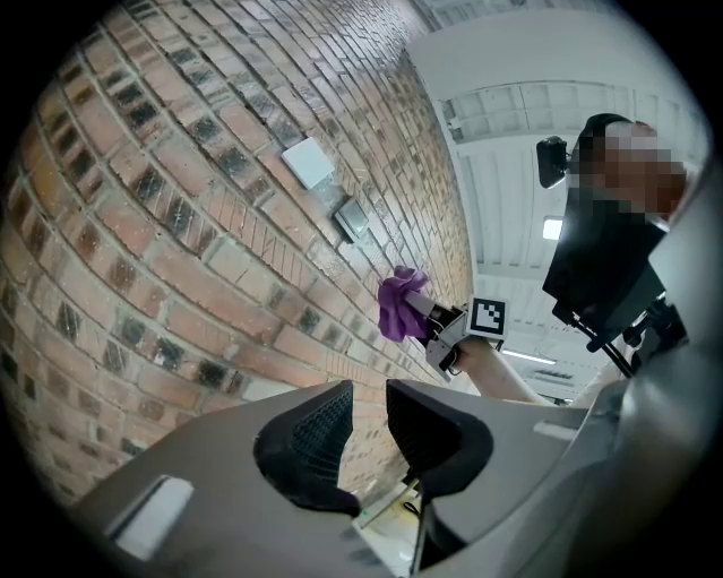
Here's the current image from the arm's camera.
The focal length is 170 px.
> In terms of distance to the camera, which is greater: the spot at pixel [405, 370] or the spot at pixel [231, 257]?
spot at pixel [405, 370]
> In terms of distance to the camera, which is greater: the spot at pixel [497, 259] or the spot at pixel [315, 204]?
spot at pixel [497, 259]
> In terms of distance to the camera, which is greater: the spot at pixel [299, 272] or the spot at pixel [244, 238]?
spot at pixel [299, 272]
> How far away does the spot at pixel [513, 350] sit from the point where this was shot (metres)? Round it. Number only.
2.26
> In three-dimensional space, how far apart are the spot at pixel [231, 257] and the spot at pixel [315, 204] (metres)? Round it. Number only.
0.19
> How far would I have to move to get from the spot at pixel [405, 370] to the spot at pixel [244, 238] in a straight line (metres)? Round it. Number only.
0.79
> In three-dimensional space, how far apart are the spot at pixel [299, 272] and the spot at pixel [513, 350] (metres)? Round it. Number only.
3.51
